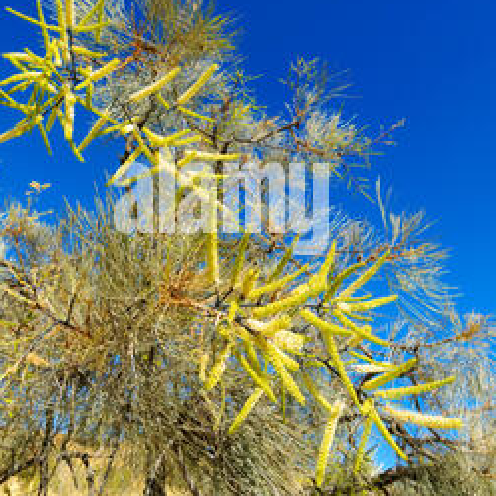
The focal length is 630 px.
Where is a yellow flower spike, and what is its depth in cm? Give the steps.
Pixel: (331, 349)
Edges: (307, 309), (359, 403)
Size in pixels = √((359 - 307)² + (403 - 309)²) = 107 px
Actual size ≈ 14.0 cm
Distance from the camera = focal length × actual size / size in pixels = 630 × 14.0 / 107 = 82.4 cm
